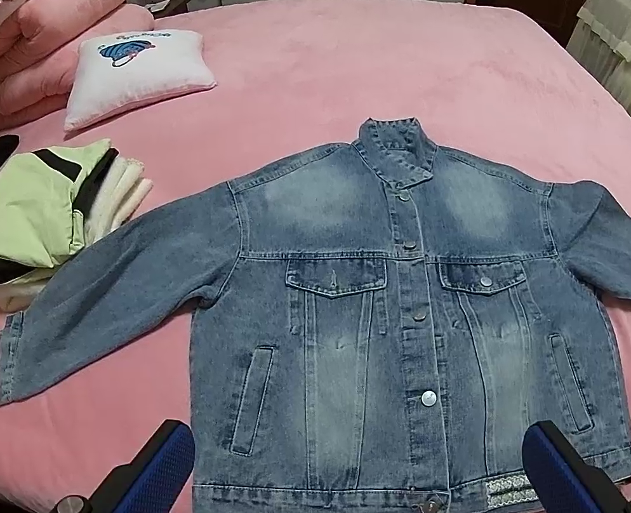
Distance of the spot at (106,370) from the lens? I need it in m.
0.448 m.
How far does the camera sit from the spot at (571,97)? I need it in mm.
About 801 mm.
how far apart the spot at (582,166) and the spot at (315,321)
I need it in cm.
I'd say 60.8 cm.
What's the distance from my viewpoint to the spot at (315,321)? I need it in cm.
The spot at (315,321) sits about 47.2 cm away.
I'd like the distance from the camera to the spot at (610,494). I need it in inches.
The spot at (610,494) sits about 2.3 in away.
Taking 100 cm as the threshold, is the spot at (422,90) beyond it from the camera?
No.
